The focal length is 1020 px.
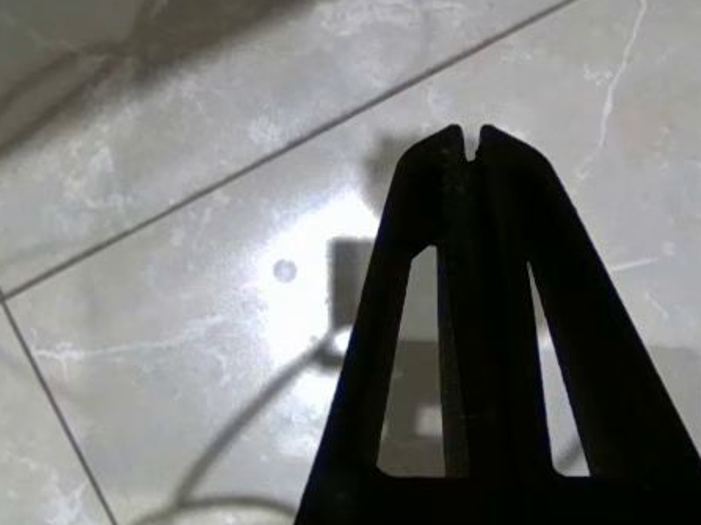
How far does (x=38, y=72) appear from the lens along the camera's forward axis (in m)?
0.647

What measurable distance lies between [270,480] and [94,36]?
0.979 feet

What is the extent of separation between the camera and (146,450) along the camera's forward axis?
0.642m

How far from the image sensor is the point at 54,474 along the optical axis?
645 millimetres

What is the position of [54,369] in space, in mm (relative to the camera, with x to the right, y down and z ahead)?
(-182, 66, 645)

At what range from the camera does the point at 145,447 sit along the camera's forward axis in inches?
25.28

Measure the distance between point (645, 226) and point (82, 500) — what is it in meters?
0.388

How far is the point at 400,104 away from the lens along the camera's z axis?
640 mm

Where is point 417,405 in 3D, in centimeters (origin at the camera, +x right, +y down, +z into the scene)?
(4.1, 8.3, 60.0)

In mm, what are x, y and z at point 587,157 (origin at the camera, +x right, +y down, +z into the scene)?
(149, -66, 632)

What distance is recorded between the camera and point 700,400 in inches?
24.77

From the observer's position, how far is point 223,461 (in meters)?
0.640

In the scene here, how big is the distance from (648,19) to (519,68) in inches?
3.44

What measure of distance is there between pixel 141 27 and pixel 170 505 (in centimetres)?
29.9

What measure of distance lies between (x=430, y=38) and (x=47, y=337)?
0.303 m

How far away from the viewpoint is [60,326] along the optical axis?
0.645 meters

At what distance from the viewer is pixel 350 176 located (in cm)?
64.0
